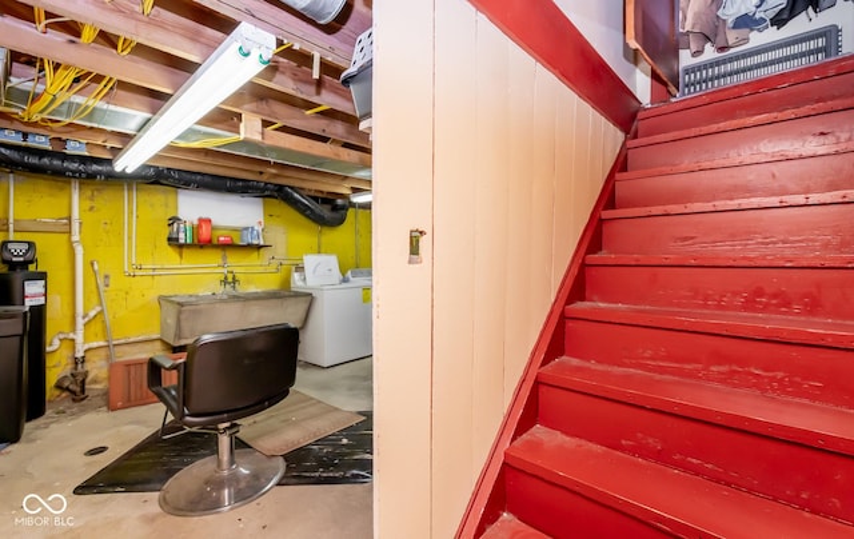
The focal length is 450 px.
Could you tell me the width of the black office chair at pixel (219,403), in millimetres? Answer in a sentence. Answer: The width of the black office chair at pixel (219,403) is 697 millimetres.
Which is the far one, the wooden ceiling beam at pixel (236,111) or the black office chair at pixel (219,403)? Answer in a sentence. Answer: When the wooden ceiling beam at pixel (236,111) and the black office chair at pixel (219,403) are compared by camera distance, the farther is the wooden ceiling beam.
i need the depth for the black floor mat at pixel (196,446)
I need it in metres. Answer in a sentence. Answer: The z-distance from the camera to the black floor mat at pixel (196,446) is 2.529 metres.
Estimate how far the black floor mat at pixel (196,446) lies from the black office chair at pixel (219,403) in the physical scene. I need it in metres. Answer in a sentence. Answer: The distance separating the black office chair at pixel (219,403) and the black floor mat at pixel (196,446) is roughly 0.760 metres.
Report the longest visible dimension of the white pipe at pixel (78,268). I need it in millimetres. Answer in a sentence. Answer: The longest visible dimension of the white pipe at pixel (78,268) is 1310 millimetres.
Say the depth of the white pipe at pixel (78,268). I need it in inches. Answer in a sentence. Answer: The white pipe at pixel (78,268) is at a depth of 128.6 inches.
